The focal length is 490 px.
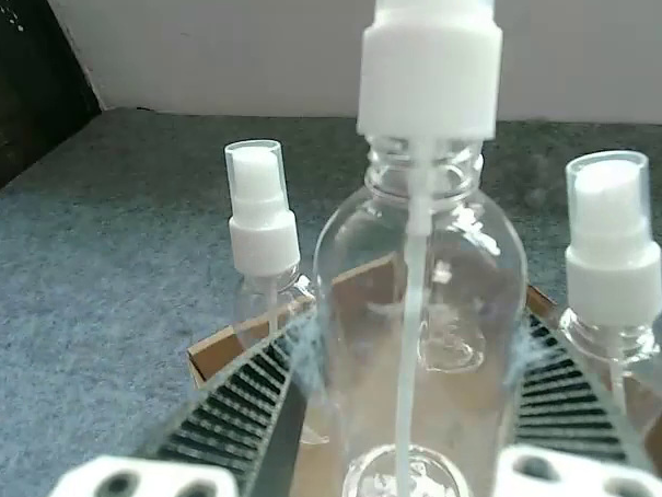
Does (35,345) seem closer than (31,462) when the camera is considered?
No

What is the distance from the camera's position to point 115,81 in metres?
0.525

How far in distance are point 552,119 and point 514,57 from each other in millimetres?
60

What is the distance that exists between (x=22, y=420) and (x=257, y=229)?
206 mm

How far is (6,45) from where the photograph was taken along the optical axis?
0.462 metres

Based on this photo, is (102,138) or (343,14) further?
(102,138)

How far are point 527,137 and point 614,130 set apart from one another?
6.1cm

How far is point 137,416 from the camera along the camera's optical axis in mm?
260

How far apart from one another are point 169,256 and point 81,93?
0.292 metres

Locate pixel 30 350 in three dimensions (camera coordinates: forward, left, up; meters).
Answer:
(0.308, 0.185, -0.063)

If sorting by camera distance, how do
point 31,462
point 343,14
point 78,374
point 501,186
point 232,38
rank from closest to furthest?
point 31,462 → point 78,374 → point 501,186 → point 343,14 → point 232,38

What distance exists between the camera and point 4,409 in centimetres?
27.8

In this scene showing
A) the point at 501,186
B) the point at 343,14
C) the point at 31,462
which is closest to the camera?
the point at 31,462

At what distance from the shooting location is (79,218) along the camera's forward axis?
1.342 ft

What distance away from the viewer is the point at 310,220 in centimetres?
35.5

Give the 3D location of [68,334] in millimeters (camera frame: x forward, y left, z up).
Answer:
(313, 164, -54)

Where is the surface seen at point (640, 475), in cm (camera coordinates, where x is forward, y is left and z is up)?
(7.2, -4.6, -3.4)

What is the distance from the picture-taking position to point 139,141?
492 mm

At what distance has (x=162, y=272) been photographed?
1.121 ft

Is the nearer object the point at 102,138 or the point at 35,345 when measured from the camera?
the point at 35,345

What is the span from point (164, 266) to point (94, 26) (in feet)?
0.949

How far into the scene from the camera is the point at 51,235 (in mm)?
397

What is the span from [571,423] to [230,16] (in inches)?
17.00
